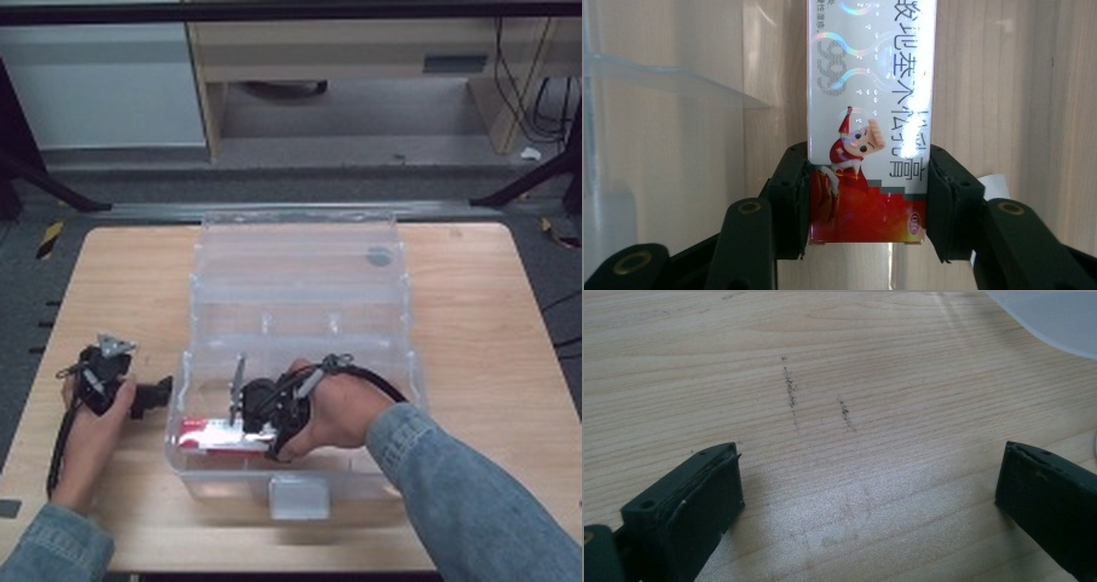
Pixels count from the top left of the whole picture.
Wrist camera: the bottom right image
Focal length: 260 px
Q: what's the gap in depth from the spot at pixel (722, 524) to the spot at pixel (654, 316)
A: 2.6 inches.
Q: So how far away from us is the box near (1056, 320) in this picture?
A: 5.3 inches.
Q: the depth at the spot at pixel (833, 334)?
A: 5.3 inches.
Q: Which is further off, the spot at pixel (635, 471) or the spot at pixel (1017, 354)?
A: The spot at pixel (1017, 354).
